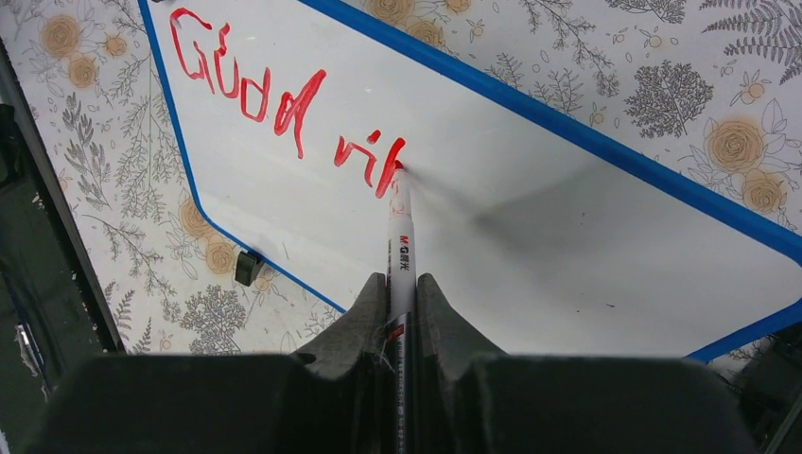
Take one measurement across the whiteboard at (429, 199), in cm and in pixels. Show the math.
Physical size ≈ 30.2 cm
Endpoints: (157, 61), (725, 350)
Apparent size = √((725 - 157)² + (350 - 61)²) = 637 px
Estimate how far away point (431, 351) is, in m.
0.08
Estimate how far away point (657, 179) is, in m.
0.13
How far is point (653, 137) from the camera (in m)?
0.31
